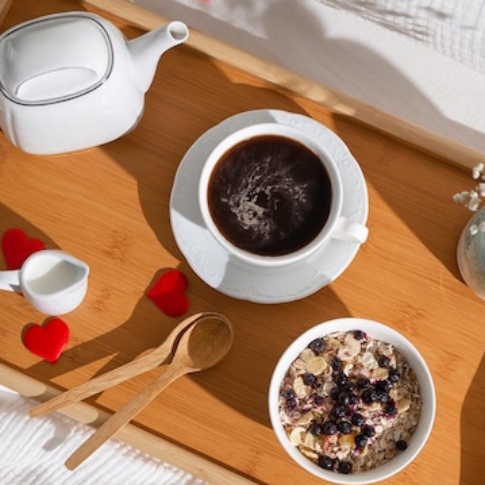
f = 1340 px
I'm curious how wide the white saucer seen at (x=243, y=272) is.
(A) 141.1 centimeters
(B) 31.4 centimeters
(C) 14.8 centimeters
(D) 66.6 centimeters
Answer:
C
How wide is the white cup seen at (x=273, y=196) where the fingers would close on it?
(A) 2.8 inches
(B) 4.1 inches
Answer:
B
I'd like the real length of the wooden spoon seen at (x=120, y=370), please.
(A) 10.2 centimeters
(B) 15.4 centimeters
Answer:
B
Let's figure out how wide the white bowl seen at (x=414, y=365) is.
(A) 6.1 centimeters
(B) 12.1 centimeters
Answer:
B
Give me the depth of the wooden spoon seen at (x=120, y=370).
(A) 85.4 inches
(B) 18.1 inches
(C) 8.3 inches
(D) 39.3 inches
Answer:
D
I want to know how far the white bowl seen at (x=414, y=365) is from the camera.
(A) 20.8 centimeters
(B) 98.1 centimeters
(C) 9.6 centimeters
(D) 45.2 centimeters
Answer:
B
